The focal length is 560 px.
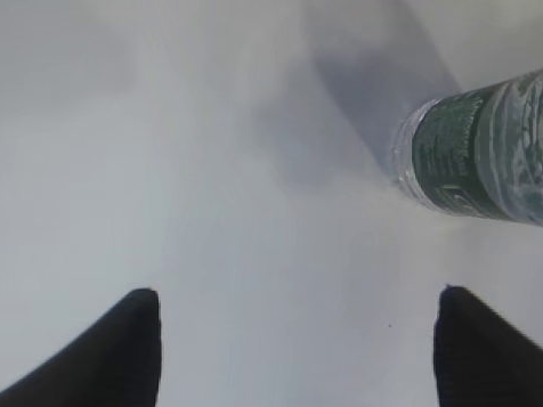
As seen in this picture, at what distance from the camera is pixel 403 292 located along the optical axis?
283mm

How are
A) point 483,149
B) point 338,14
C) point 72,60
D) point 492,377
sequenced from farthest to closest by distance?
point 338,14 → point 72,60 → point 483,149 → point 492,377

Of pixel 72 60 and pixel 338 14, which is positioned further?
pixel 338 14

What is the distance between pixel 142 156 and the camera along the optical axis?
256mm

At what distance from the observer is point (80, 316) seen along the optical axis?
0.836 feet

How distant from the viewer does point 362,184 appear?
27.6cm

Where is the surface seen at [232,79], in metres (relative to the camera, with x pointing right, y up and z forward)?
(-0.018, 0.058, 0.262)

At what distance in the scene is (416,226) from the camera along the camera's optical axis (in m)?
0.283

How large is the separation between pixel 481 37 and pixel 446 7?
2.4cm

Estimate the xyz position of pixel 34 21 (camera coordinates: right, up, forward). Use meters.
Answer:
(-0.102, 0.079, 0.245)

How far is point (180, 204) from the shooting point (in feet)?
0.854

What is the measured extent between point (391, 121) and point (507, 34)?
7.8cm

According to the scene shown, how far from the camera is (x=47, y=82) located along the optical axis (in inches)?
9.72

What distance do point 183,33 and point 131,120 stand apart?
1.82 inches

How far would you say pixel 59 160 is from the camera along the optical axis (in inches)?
9.83

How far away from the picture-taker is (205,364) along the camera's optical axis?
266 mm

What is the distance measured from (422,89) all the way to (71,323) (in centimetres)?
19.9

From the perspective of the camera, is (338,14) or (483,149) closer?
(483,149)

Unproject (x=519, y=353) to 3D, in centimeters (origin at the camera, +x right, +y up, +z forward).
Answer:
(3.9, -2.4, 9.0)

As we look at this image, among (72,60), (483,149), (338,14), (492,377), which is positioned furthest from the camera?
(338,14)

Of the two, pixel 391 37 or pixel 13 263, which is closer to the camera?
pixel 13 263

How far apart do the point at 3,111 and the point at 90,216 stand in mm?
57

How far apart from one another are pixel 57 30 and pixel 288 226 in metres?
0.135
